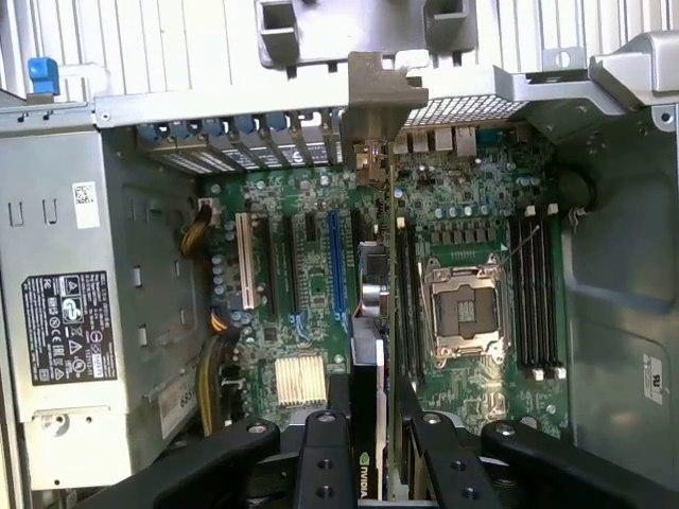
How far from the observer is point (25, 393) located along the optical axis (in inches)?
9.63

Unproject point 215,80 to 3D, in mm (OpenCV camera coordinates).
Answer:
(-118, -170, 395)

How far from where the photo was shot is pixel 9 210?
0.239 metres

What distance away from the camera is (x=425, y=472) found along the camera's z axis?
0.092m

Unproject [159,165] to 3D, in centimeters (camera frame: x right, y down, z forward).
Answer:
(-13.3, -6.8, 30.6)

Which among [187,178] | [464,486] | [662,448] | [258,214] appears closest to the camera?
[464,486]

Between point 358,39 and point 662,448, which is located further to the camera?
point 358,39

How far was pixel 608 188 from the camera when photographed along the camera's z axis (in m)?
0.310

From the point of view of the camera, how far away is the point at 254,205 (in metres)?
0.381

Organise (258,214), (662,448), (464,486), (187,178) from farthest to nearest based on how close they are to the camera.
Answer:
1. (258,214)
2. (187,178)
3. (662,448)
4. (464,486)

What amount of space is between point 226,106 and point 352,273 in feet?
0.629

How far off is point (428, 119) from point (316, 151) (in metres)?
0.089

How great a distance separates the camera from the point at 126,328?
250 millimetres

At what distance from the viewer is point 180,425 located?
32.0 centimetres

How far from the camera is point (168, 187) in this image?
32.2 cm

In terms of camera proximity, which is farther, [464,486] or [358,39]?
[358,39]

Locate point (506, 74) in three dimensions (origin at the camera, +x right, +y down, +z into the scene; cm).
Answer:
(9.5, -10.5, 23.7)

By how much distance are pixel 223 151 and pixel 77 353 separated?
15.8cm

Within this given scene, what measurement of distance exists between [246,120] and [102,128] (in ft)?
0.267

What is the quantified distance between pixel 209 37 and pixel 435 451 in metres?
0.416

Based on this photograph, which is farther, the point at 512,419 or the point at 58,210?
the point at 512,419

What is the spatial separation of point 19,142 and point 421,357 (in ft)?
1.105

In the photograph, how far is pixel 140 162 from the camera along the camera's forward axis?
0.917 ft
